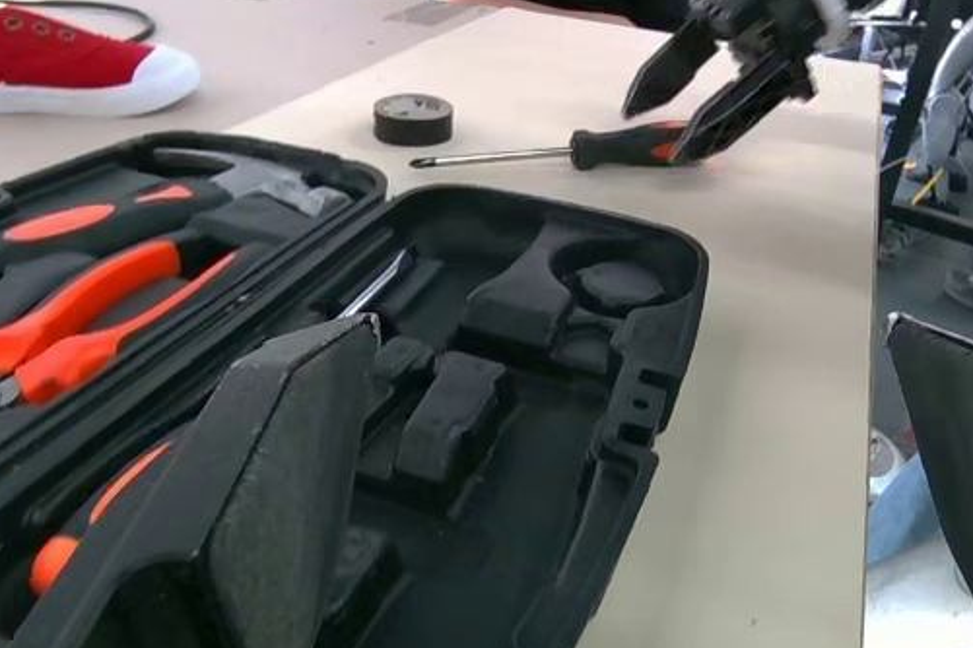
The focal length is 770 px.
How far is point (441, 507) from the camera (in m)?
0.210
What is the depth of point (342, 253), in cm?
29.6
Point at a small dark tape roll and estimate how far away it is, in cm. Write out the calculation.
Pixel: (406, 119)
Edge pixels: (375, 120), (451, 120)
Size in pixels = 451 - 375 = 76 px
True size: about 4.6 cm
Distance = focal length * true size / size in pixels = 770 * 4.6 / 76 = 46.6 cm
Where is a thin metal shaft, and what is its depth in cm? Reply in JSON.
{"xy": [548, 152], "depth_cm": 45.9}
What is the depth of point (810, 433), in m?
0.263
